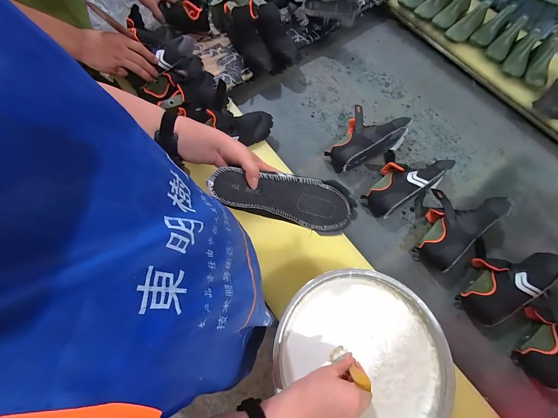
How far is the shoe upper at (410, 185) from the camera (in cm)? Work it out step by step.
Edge pixels: (370, 211), (454, 160)
Real size ≈ 28.8 cm
Apparent size = sqrt((454 - 370)^2 + (211 - 160)^2) = 98 px
Focal length ≈ 240 px
Distance from the camera = focal length * real size / apparent size = 240 * 28.8 / 98 = 70.5 cm
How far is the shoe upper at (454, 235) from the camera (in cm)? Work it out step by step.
Edge pixels: (413, 255), (509, 201)
Real size ≈ 30.1 cm
Apparent size = sqrt((509 - 413)^2 + (255 - 201)^2) = 110 px
Distance from the camera = focal length * real size / apparent size = 240 * 30.1 / 110 = 65.7 cm
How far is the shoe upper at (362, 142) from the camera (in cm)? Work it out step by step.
Edge pixels: (324, 154), (410, 118)
Real size ≈ 28.8 cm
Apparent size = sqrt((410 - 324)^2 + (154 - 118)^2) = 93 px
Distance from the camera = focal length * real size / apparent size = 240 * 28.8 / 93 = 74.3 cm
